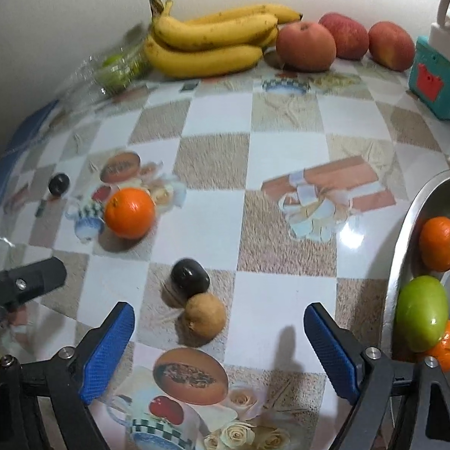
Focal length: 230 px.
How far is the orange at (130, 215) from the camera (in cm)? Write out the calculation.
Actual size: about 4.0 cm
Edge pixels: (130, 186), (130, 240)
Size in pixels = 240 - 186 = 54 px
Distance from the camera = focal length * actual size / size in pixels = 230 * 4.0 / 54 = 17.0 cm
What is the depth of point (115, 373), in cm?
14.5
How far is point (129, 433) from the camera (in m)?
0.124
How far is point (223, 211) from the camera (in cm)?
16.9
